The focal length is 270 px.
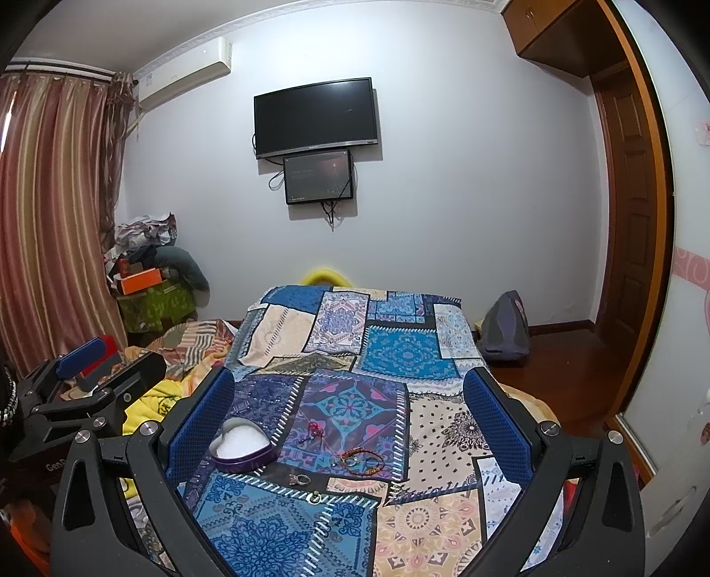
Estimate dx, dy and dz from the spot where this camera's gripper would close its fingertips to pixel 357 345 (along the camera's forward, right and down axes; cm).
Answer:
(67.4, 3.4, 11.6)

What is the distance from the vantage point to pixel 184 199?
164.3cm

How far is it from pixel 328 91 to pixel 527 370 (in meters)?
2.029

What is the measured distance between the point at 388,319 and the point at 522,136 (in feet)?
4.948

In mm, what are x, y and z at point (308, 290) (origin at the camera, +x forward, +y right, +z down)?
(1029, -143, -13)

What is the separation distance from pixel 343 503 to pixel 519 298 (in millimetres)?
1634

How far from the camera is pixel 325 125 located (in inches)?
53.47

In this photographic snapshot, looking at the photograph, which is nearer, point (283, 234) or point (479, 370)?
point (479, 370)

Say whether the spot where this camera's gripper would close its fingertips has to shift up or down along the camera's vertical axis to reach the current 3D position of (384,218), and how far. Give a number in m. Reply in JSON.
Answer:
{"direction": "up", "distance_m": 0.477}

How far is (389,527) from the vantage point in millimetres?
241

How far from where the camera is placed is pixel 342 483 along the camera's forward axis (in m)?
0.321

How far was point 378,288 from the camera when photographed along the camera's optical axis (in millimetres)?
1696

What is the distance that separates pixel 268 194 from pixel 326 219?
408 mm

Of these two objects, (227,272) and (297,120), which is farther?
(227,272)

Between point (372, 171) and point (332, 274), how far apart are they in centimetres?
67.5

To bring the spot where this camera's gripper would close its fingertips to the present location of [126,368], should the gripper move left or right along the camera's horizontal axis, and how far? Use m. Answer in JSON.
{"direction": "left", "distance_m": 0.119}

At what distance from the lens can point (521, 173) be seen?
4.401 ft

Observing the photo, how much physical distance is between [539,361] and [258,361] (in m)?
1.640

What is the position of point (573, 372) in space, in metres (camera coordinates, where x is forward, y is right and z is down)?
(1.208, 1.403, 0.489)

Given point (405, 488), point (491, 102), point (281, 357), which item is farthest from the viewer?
point (491, 102)

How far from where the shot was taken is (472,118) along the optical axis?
1282mm

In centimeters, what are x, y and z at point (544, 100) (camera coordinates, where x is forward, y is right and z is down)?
(113.4, 134.8, -131.2)

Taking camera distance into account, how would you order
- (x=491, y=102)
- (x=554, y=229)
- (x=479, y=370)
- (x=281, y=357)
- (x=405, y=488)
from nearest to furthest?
(x=479, y=370)
(x=405, y=488)
(x=281, y=357)
(x=491, y=102)
(x=554, y=229)

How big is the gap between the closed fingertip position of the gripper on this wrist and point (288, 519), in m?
0.289

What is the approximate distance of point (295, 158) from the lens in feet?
4.698

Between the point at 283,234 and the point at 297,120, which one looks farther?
the point at 283,234

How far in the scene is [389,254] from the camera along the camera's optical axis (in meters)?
1.622
